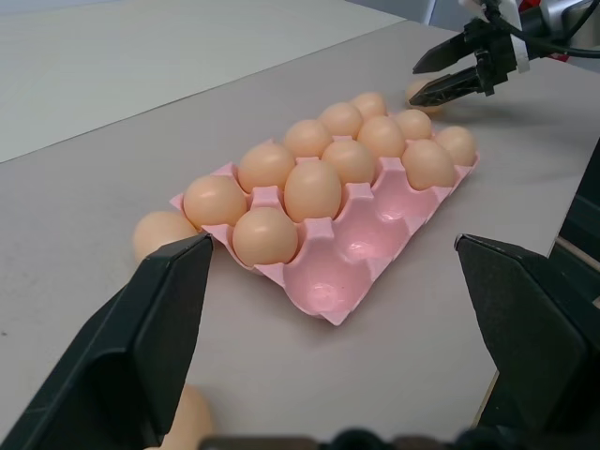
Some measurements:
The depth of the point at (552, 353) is 6.6 centimetres.
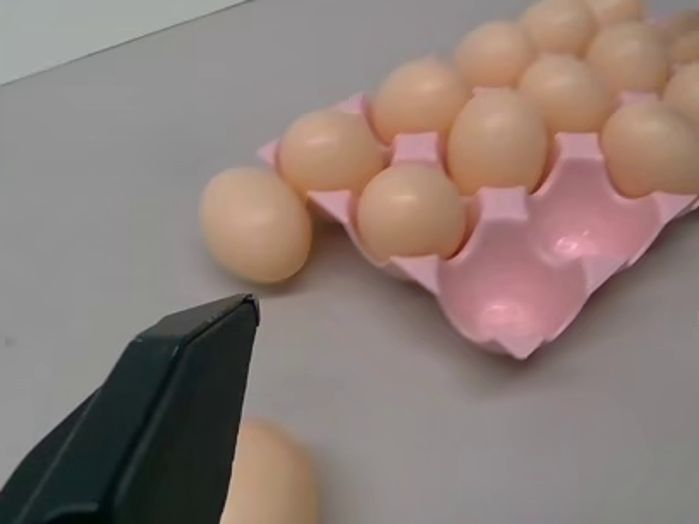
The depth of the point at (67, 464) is 6.4 centimetres.
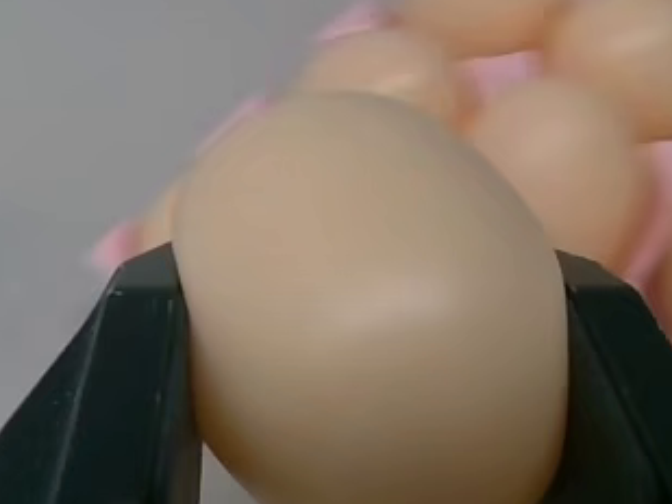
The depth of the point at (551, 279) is 7.9 centimetres.
